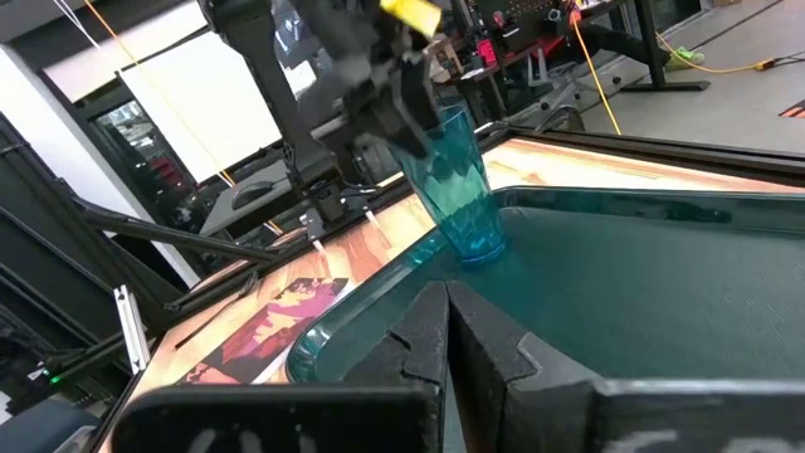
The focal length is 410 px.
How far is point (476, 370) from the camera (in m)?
0.07
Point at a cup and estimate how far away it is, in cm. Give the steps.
Location: (445, 175)
Opposite edges: (426, 206), (484, 174)
Size in pixels = √((484 - 426)² + (206 - 174)²) = 66 px
Physical size ≈ 6.7 cm
Distance = focal length × physical size / size in pixels = 410 × 6.7 / 66 = 41.6 cm
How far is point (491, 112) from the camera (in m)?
3.62
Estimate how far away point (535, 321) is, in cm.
33.0
